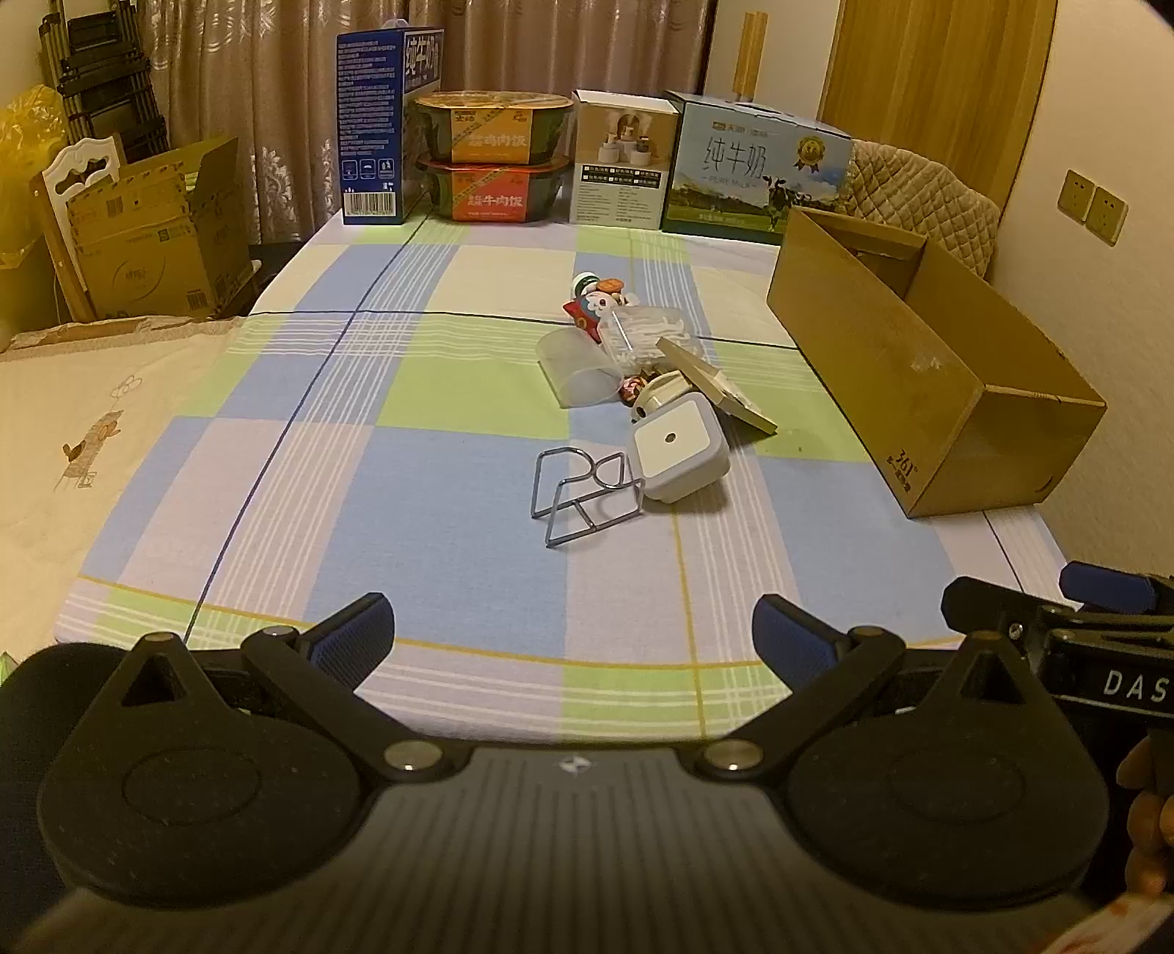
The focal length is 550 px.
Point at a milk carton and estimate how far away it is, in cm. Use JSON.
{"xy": [756, 180], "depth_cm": 66.0}
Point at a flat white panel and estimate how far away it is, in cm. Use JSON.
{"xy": [716, 386], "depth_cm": 37.8}
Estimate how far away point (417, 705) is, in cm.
24.5
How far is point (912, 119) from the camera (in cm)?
68.3
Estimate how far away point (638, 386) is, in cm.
42.6
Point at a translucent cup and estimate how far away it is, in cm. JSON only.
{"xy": [577, 375], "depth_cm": 42.7}
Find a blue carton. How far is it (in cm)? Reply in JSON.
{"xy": [386, 125], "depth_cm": 55.6}
